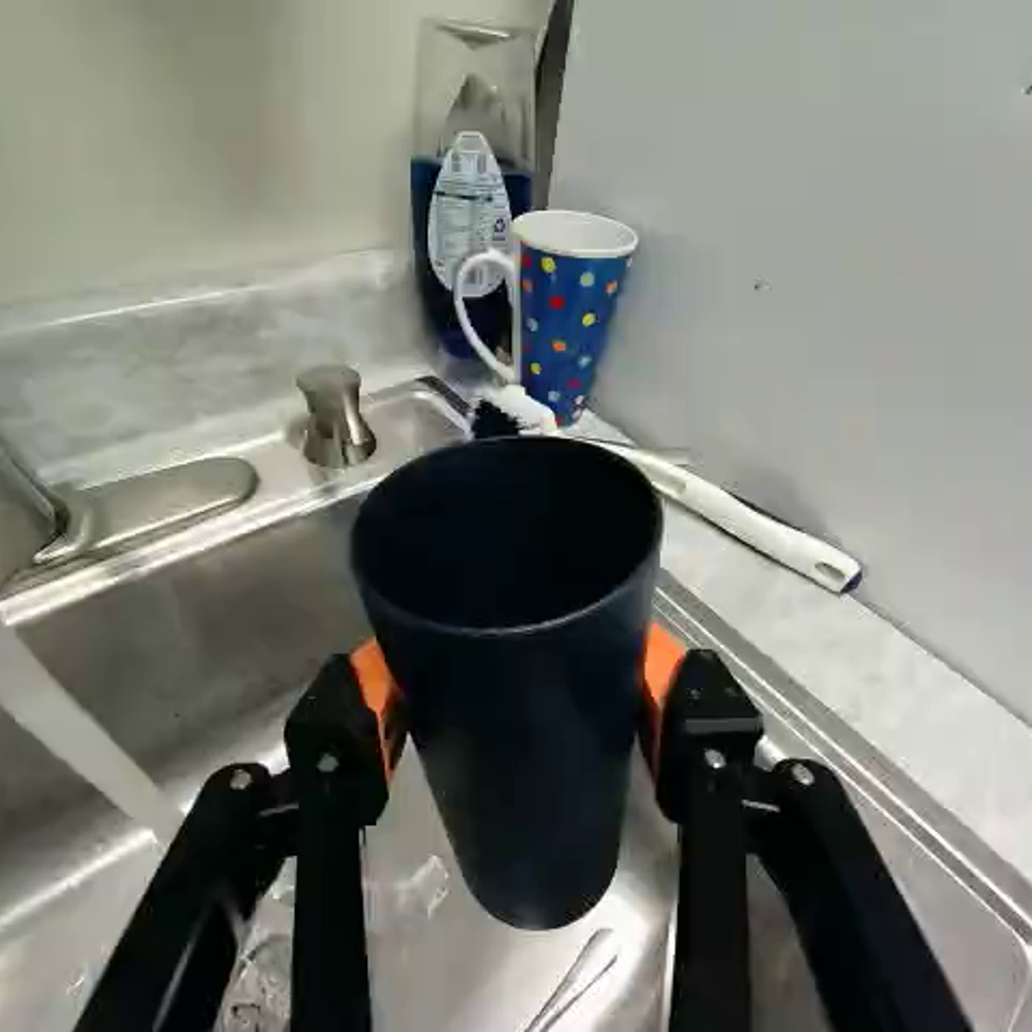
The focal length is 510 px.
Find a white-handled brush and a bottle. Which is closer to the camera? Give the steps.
White-handled brush: pixel (504, 409), depth ≈ 36.1 cm
Bottle: pixel (476, 76), depth ≈ 32.8 cm
Comparison: 32.8 < 36.1
Closer: bottle
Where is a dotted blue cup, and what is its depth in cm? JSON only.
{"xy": [566, 284], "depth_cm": 34.3}
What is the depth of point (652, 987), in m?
0.347
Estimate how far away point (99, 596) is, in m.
0.294
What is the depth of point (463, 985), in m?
0.350
